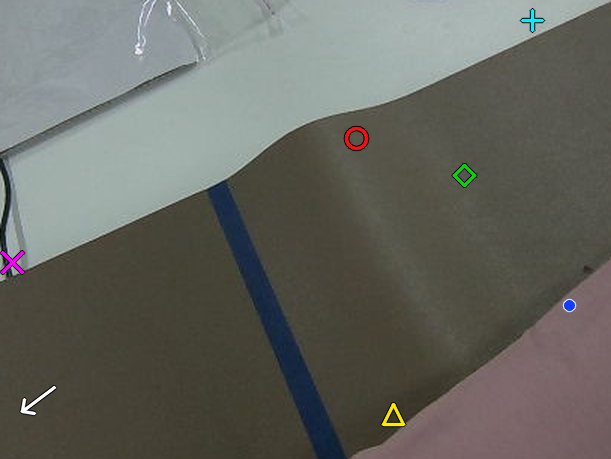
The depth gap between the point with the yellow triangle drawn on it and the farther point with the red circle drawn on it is 6.8 cm.
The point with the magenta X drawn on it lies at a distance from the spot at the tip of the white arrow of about 20.1 cm.
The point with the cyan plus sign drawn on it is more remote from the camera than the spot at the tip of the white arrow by 19.6 cm.
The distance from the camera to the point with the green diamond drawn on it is 30.4 cm.
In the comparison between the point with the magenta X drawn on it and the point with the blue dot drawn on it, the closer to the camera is the point with the blue dot drawn on it.
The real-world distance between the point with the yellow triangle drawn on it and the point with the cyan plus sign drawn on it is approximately 33.5 cm.
